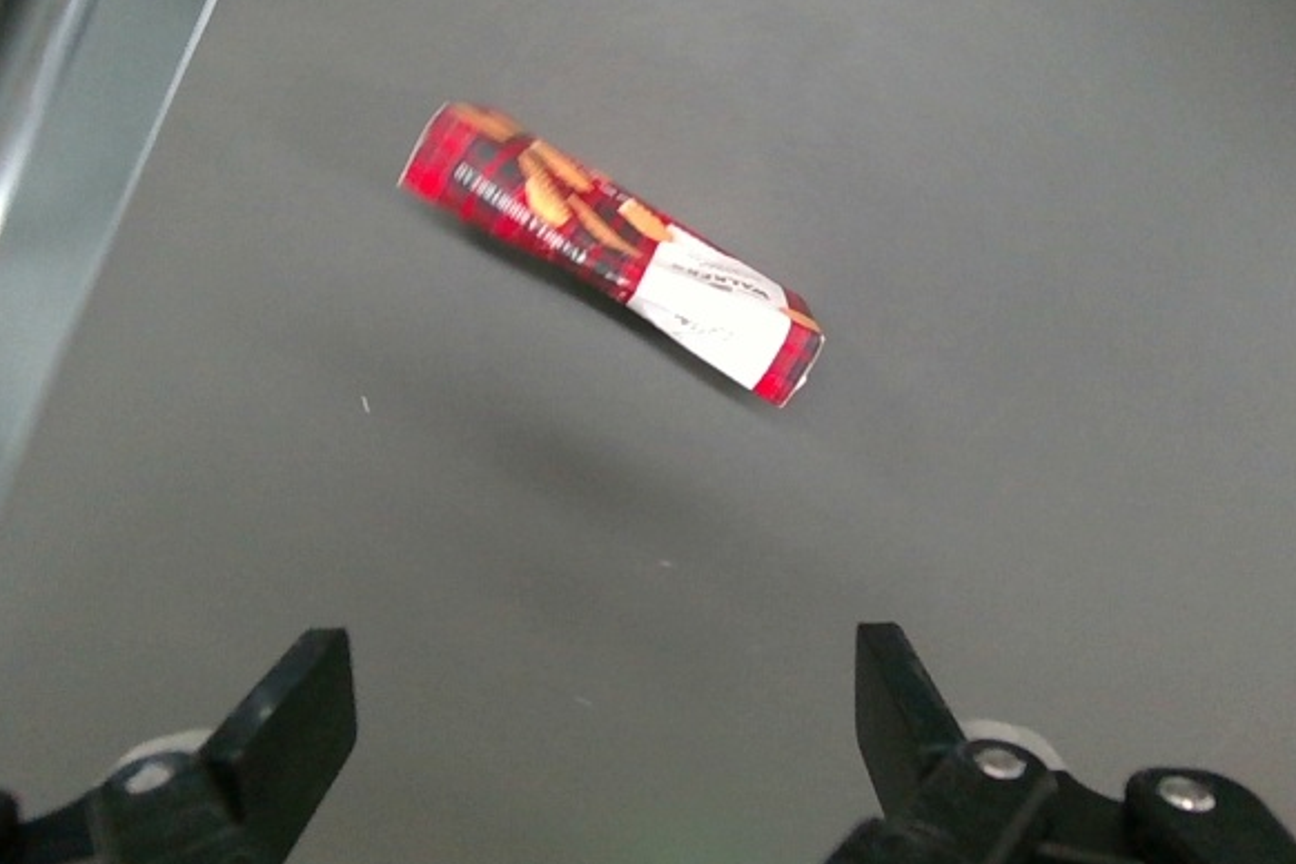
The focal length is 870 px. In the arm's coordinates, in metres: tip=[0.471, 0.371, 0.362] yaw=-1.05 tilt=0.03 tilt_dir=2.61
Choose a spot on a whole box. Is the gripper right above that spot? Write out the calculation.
Whole box: at (611, 250)
Spot straight below the gripper: (653, 335)
Error right in the picture ~ -0.016 m
Error up in the picture ~ 0.056 m
Picture right, in the arm's axes = (cos(yaw), sin(yaw)) = (cos(-1.05), sin(-1.05)) = (0.498, -0.867)
Picture up, in the arm's axes = (-sin(yaw), cos(yaw)) = (0.867, 0.498)
Move = error right * picture right + error up * picture up = -0.016 * (0.498, -0.867) + 0.056 * (0.867, 0.498) = (0.041, 0.042) m
New position = tip + move = (0.471, 0.371) + (0.041, 0.042) = (0.512, 0.413) m
Length of the move = sqrt(0.041**2 + 0.042**2) = 0.059 m
Lined up (within 0.02 m)? 0.059 >= 0.02, so no
